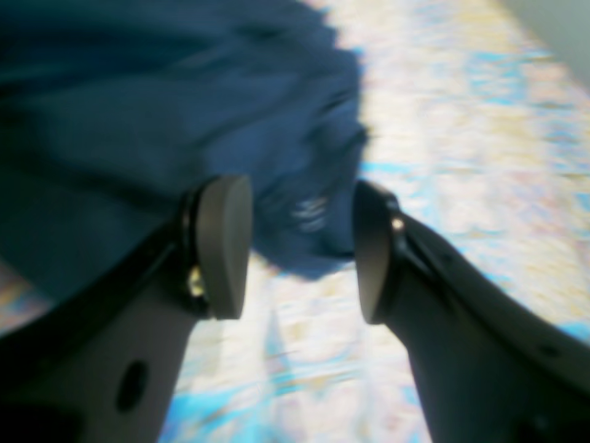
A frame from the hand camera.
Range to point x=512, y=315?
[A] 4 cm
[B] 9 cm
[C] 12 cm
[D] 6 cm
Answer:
[D]
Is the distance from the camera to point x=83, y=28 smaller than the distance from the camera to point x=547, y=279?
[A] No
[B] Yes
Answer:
[B]
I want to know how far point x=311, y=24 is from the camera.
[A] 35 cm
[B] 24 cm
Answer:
[A]
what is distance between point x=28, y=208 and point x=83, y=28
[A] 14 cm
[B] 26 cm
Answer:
[A]
